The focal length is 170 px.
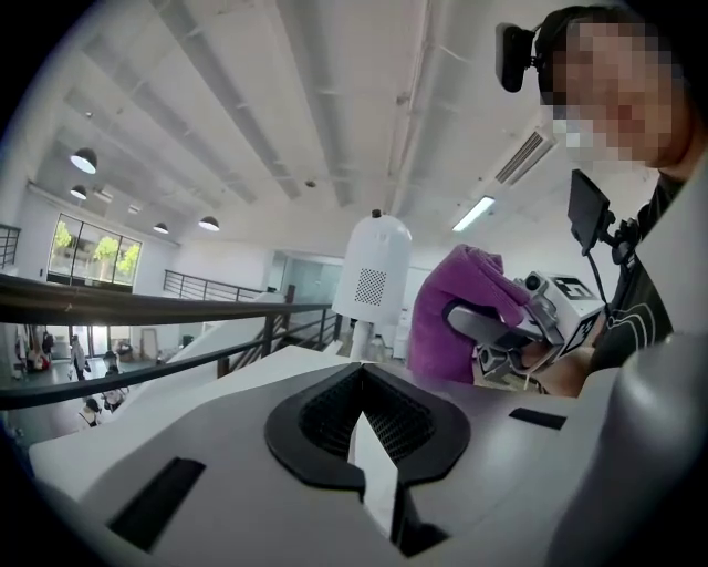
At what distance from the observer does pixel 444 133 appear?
1777mm

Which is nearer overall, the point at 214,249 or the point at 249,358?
the point at 249,358

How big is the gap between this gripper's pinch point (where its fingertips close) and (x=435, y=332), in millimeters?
68

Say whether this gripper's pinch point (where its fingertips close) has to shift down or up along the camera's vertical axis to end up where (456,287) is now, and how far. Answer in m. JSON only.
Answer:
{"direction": "up", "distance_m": 0.048}

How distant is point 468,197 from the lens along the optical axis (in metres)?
2.865

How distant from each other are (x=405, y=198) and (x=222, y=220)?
237.83 inches

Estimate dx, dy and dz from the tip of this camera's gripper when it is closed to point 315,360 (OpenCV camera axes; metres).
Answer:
(-0.266, 0.410, 0.790)

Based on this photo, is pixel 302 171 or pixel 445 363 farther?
pixel 302 171

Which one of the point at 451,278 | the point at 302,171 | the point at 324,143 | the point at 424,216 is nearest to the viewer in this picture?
the point at 451,278

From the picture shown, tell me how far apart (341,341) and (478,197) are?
4385 millimetres

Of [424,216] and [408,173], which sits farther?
[424,216]

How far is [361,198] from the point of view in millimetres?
4134

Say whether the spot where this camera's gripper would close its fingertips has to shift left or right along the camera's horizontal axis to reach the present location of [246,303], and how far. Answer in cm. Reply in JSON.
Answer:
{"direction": "left", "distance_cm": 61.2}

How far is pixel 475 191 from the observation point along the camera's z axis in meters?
2.607

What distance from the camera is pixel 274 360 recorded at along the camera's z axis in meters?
0.762

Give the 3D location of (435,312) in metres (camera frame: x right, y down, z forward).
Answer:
(0.065, 0.028, 0.137)

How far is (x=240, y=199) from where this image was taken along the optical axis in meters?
4.465

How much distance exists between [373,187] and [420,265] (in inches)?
88.03

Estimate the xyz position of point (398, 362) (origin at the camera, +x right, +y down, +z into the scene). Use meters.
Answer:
(0.784, 1.679, 3.180)

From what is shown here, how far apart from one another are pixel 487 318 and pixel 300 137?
379.1 cm

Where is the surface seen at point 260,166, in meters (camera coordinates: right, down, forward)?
(-2.396, -2.740, 3.208)

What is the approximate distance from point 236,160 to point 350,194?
2969 mm

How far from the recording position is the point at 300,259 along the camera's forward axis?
6.080 m

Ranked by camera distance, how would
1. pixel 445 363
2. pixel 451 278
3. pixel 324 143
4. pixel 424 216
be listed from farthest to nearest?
pixel 424 216 → pixel 324 143 → pixel 445 363 → pixel 451 278

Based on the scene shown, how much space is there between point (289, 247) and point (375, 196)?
9.054 feet

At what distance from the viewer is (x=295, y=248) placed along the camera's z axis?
4.543m

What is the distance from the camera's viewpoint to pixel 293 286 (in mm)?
4401
